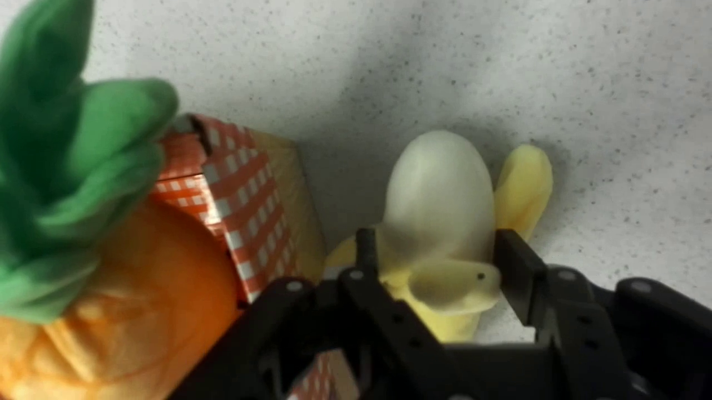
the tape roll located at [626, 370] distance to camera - Can't see any tape roll
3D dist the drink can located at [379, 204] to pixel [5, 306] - No drink can in view
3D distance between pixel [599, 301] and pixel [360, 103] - 131 millimetres
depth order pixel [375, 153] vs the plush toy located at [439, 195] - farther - Pixel [375, 153]
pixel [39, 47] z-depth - 80 millimetres
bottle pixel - Not in frame
